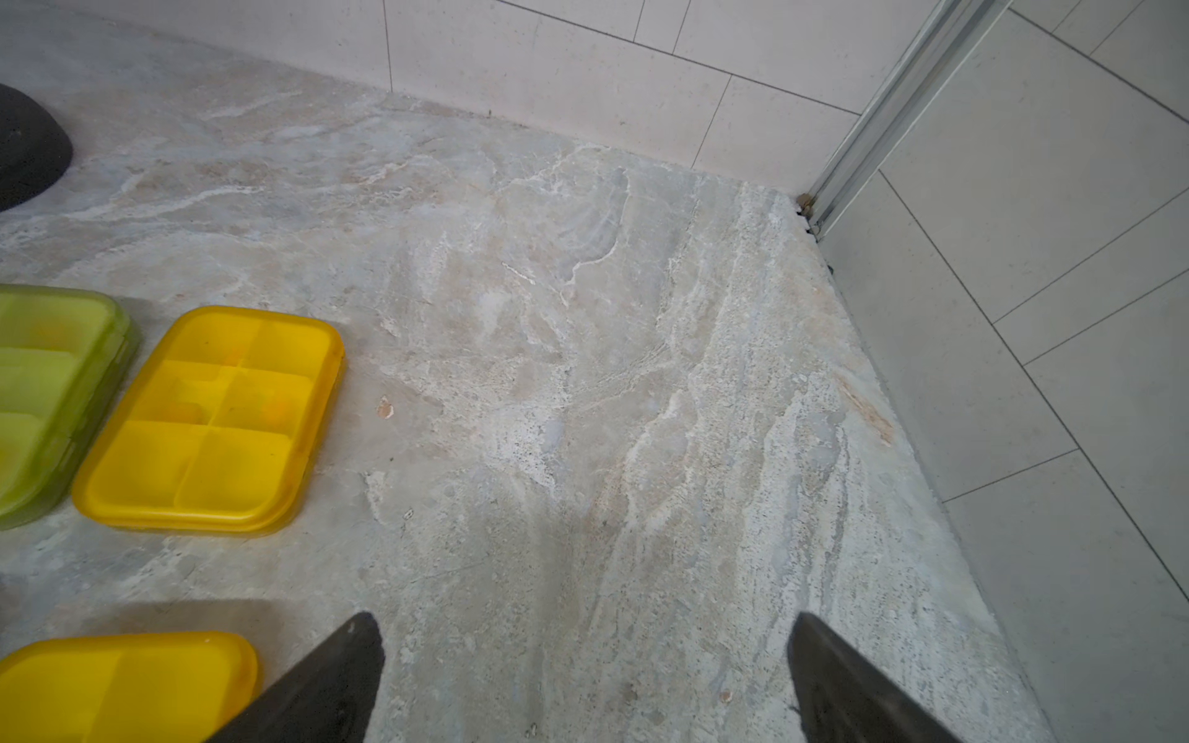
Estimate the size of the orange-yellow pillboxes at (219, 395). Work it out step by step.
True span ~ 9.8 cm
Edges: (175, 530), (248, 309)
Span in the image = sqrt((248 - 175)**2 + (530 - 309)**2) = 233 px
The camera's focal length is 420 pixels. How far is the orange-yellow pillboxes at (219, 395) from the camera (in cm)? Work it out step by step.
Depth = focal length * true span / span in the image = 420 * 9.8 / 233 = 17.7 cm
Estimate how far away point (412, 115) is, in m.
0.377
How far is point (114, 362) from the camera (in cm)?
19.0
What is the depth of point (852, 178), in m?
0.435
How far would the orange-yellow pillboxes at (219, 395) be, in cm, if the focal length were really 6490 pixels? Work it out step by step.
Depth = focal length * true span / span in the image = 6490 * 9.8 / 233 = 273.0 cm
